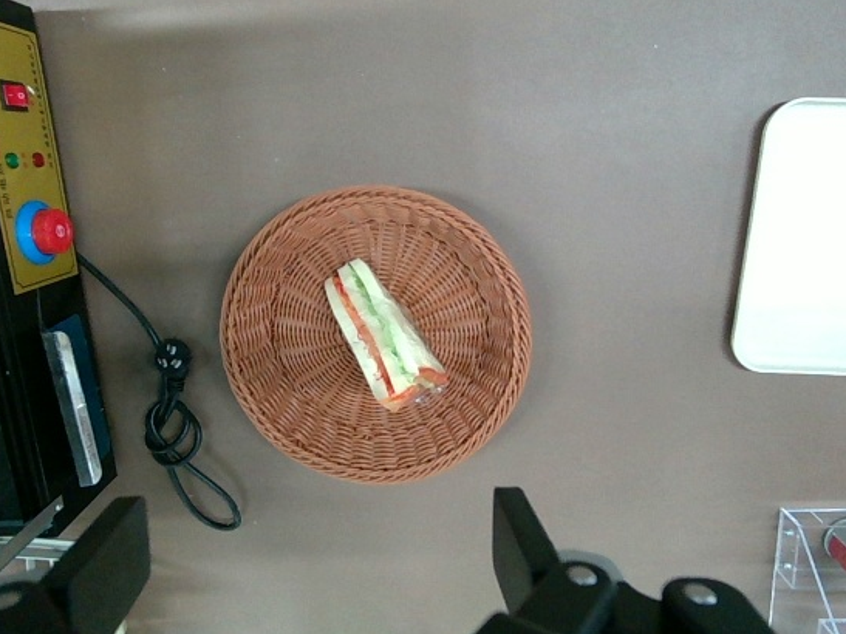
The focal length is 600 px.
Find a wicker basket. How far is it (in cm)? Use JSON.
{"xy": [277, 401], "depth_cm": 60.3}
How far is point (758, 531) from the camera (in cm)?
64.4
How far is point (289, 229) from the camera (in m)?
0.551
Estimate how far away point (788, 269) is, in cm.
58.2
